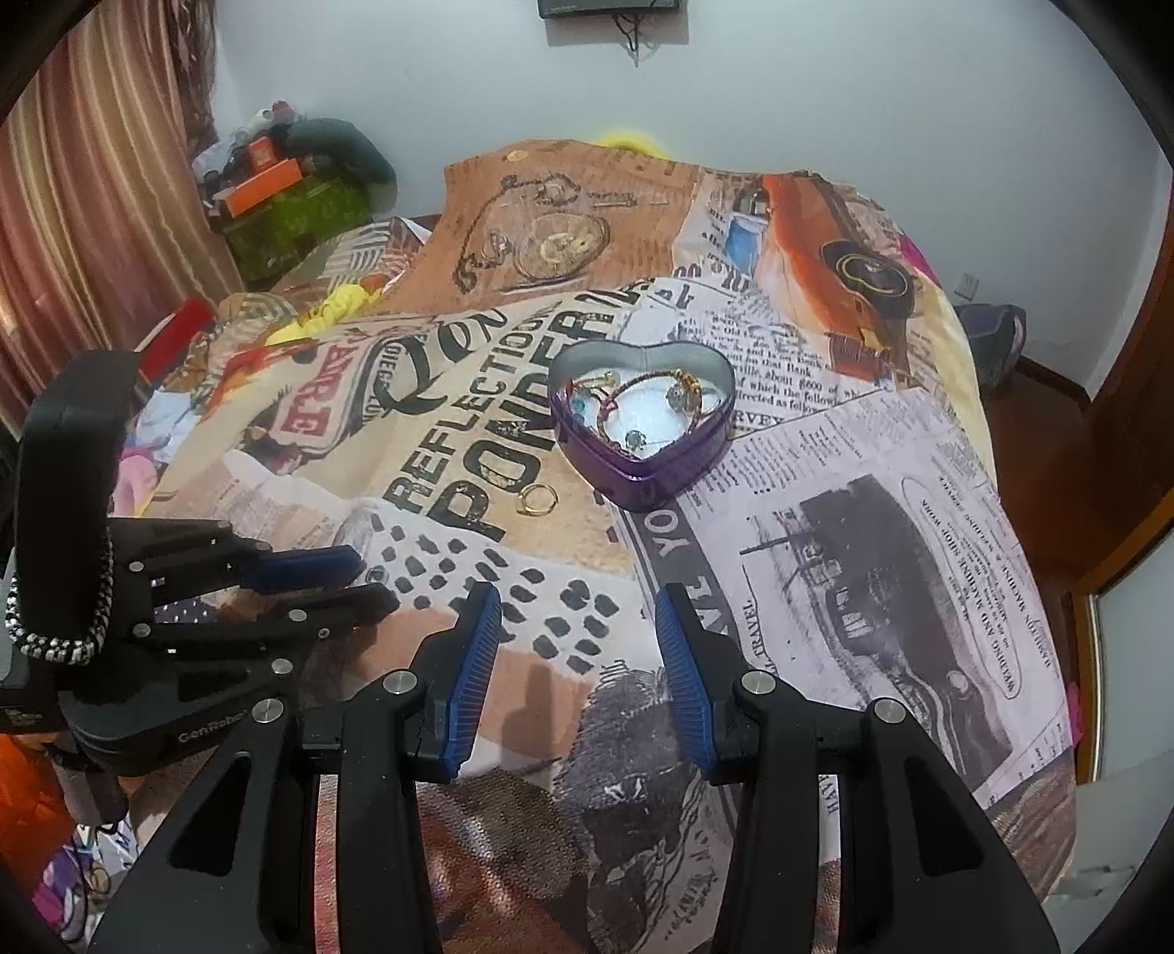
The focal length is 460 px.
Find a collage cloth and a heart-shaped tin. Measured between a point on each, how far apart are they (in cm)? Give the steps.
Collage cloth: at (393, 435), depth ~ 26.0 cm
Heart-shaped tin: at (633, 481), depth ~ 20.3 cm
Difference across the image ~ 13.9 cm
Depth difference = 26.0 - 20.3 = 5.7 cm
Straight-line distance = sqrt(difference across the image**2 + depth difference**2) = sqrt(13.9**2 + 5.7**2) = 15.0 cm
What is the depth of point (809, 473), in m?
0.215
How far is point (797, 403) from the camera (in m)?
0.251
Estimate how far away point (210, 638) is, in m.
0.105
